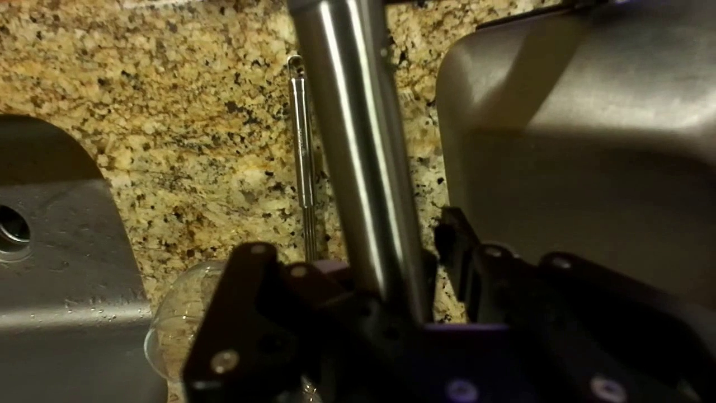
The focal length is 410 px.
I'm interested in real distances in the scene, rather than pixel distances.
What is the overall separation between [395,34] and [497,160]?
18.8cm

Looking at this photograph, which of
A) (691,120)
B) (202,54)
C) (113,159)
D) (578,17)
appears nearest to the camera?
(691,120)

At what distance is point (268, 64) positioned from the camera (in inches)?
14.39

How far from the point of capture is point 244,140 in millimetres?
388

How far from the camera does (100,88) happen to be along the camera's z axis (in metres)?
0.374

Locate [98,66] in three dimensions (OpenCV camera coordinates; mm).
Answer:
(-234, -122, 368)

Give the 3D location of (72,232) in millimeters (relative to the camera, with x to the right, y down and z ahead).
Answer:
(-484, 50, 690)

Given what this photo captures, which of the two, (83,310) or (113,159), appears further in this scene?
(83,310)

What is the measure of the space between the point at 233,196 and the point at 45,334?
56.4cm

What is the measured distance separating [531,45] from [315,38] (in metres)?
0.147

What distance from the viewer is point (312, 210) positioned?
1.305 feet

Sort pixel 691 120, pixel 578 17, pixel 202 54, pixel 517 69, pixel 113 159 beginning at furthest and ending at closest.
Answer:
pixel 113 159 → pixel 202 54 → pixel 517 69 → pixel 578 17 → pixel 691 120

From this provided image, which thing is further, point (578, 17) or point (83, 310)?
point (83, 310)

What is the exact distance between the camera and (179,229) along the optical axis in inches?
16.52

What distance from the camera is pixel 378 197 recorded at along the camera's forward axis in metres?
0.099

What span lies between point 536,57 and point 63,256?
2.617 feet

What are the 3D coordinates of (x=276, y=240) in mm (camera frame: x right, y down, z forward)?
(-87, 39, 422)

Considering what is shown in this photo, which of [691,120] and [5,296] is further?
[5,296]

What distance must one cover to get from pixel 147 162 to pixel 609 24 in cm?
38.5

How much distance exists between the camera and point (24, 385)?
2.000 ft

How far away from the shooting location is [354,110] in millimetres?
91

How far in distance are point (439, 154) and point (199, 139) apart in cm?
22.8

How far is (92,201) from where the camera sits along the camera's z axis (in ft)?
2.195
